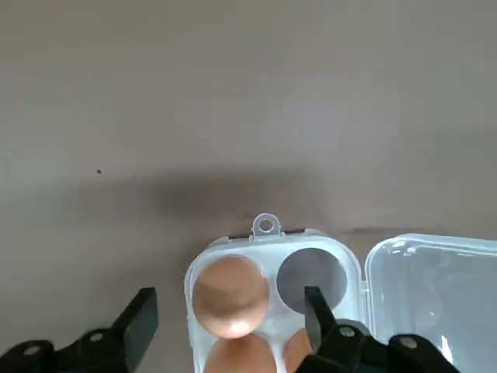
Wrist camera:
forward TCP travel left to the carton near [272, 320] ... 0.023 m
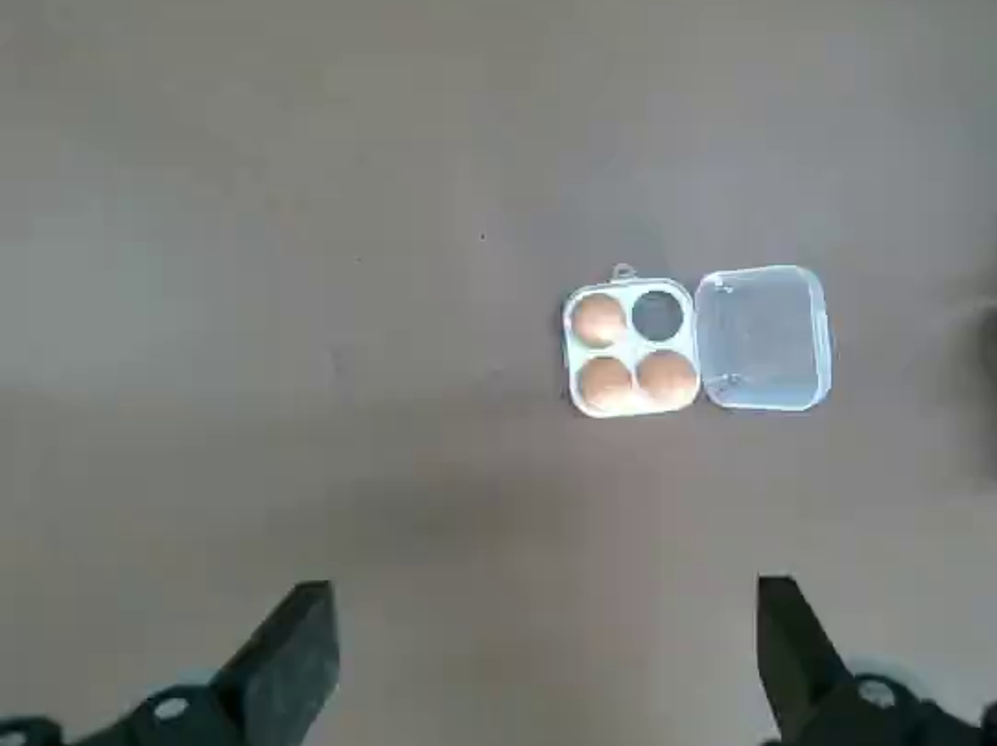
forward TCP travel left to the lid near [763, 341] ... 0.401 m
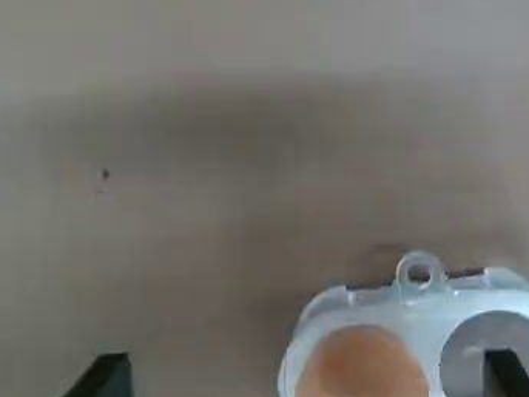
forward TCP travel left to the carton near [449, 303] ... 0.045 m
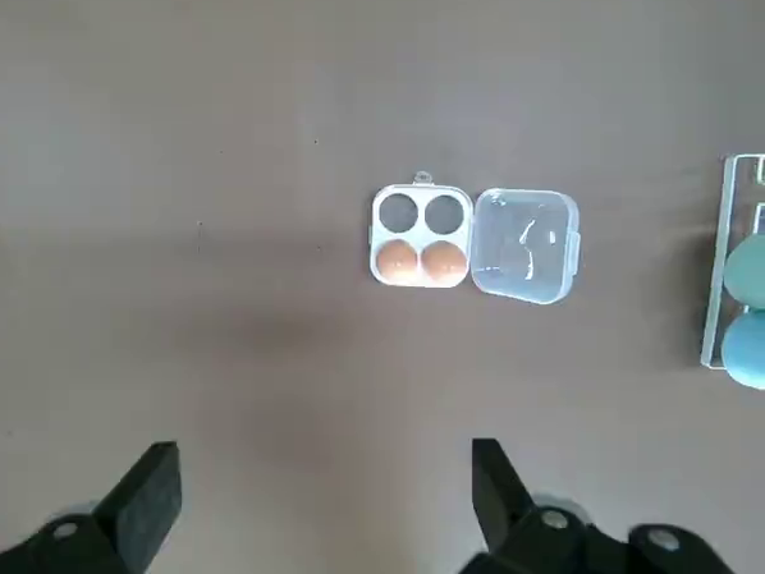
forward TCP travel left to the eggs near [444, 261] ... 0.355 m
